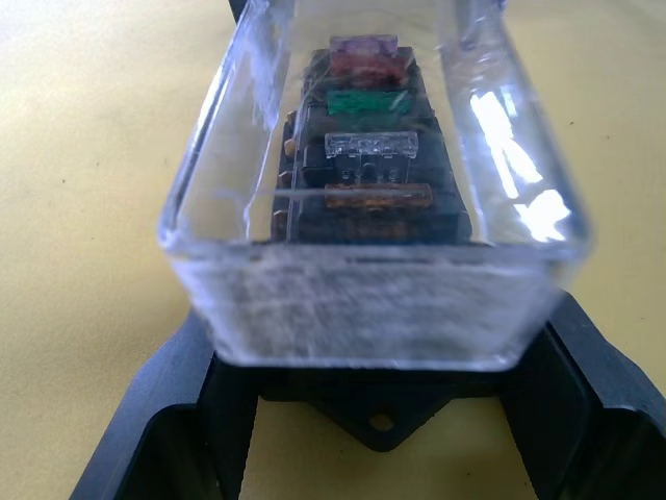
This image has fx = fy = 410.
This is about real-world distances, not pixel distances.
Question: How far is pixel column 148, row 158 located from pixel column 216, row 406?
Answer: Roughly 11.2 cm

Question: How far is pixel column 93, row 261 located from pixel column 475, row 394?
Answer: Roughly 10.8 cm

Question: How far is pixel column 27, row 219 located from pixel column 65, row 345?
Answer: Roughly 5.6 cm

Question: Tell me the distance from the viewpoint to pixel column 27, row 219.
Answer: Roughly 13.3 cm

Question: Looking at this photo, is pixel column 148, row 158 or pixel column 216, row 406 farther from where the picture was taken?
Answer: Pixel column 148, row 158

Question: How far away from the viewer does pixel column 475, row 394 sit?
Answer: Roughly 7.7 cm

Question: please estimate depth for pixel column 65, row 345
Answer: Roughly 10.2 cm

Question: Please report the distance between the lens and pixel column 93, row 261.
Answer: Roughly 11.8 cm

